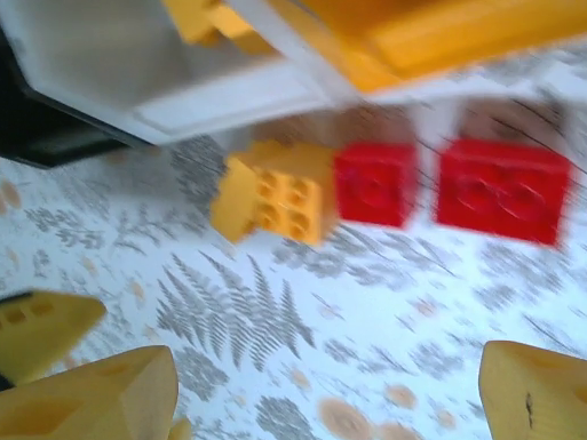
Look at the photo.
Which direction, as seen by the camera, would carry the orange-yellow brick at (298, 206) away from the red lego at (504, 189) rather than toward it: right or left?
Left

If someone blew on the red lego at (504, 189) from the side facing away from the middle of the photo, which way would it drift in the image, left or right?
Left

